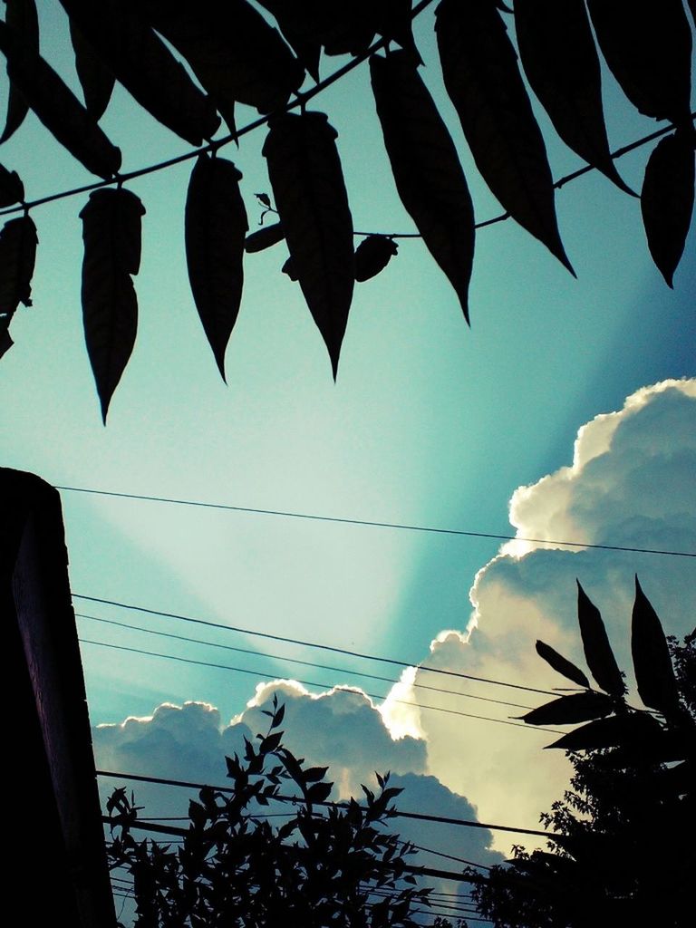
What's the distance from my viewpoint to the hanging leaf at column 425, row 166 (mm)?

Relative to the camera, the hanging leaf at column 425, row 166 sits at a depth of 322 mm.

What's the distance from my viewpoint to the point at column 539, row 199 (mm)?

Relative to the camera, the point at column 539, row 199 sits at a depth of 302 mm.

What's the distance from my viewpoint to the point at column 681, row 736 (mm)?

Relative to the camera, the point at column 681, row 736 sits at a depth of 421 mm.

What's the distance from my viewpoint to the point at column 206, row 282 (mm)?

Relative to the camera, the point at column 206, row 282 sits at a depth of 359 mm.

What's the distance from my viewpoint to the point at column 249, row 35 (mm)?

Relative to the camera, the point at column 249, row 35 sits at a depth of 315 mm.

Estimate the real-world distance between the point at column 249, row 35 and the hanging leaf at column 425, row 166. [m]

The distance of the point at column 249, row 35 from the hanging leaf at column 425, row 166 is about 0.085 m.

